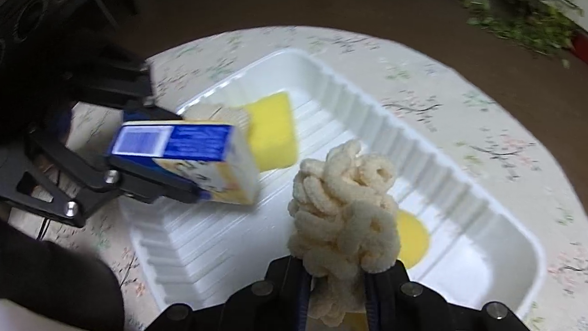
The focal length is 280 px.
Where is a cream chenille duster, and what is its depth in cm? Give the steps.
Location: (348, 204)
Endpoints: (336, 146), (350, 313)
Apparent size = √((350 - 336)² + (313 - 146)²) = 168 px
True size ≈ 6.6 cm
Depth = focal length × true size / apparent size = 280 × 6.6 / 168 = 11.0 cm
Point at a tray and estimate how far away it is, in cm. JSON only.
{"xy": [428, 149], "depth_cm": 17.8}
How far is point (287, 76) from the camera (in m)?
0.249
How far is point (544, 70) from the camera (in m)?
0.977
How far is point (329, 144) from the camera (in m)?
0.217
